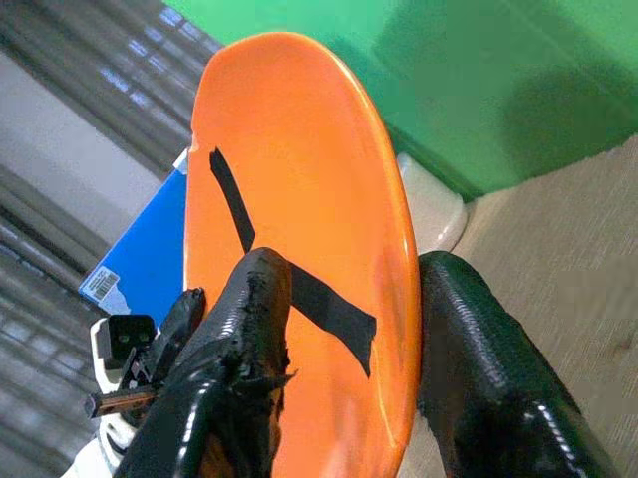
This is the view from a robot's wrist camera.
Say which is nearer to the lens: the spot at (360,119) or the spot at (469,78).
The spot at (360,119)
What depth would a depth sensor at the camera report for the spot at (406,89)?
About 355 millimetres
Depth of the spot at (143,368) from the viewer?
About 283 millimetres
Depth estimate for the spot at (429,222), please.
About 406 millimetres
